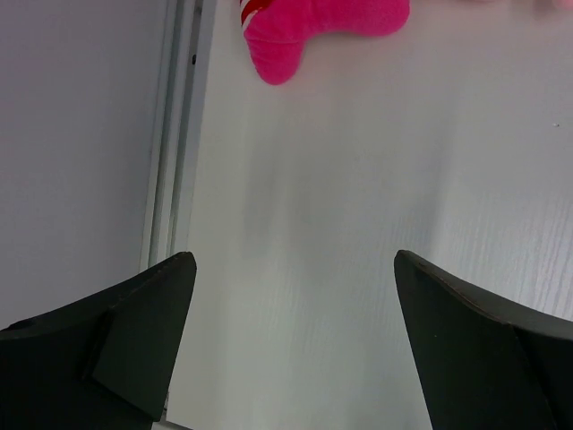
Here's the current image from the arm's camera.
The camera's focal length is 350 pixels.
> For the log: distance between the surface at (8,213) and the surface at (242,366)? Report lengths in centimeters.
Roughly 22.0 centimeters
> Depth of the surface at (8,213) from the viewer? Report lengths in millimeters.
Roughly 261 millimeters
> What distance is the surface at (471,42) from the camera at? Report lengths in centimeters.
Roughly 24.5 centimeters
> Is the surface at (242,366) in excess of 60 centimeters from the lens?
No
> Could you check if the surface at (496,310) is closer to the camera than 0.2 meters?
Yes
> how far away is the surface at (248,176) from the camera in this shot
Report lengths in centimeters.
Roughly 29.2 centimeters
